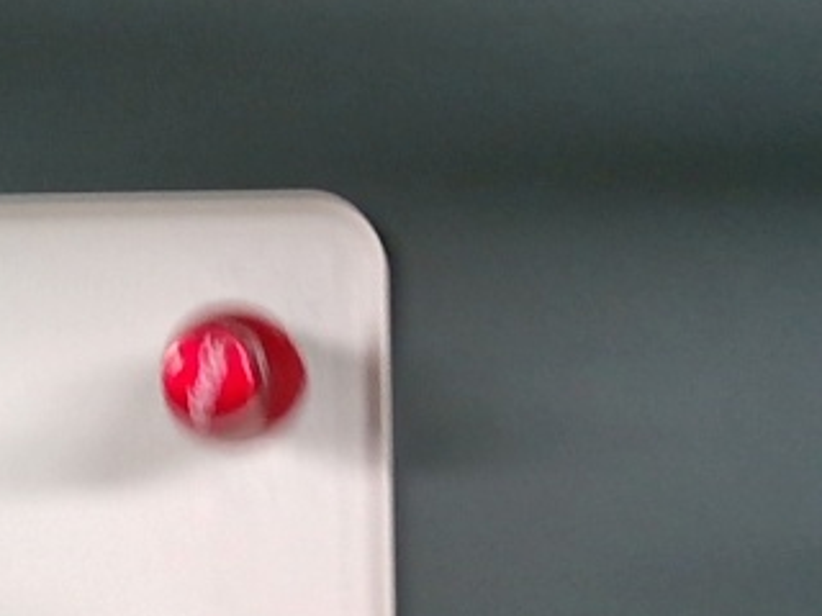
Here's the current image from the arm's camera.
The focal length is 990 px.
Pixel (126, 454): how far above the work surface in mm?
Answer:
About 0 mm.
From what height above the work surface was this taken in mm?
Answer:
About 459 mm.
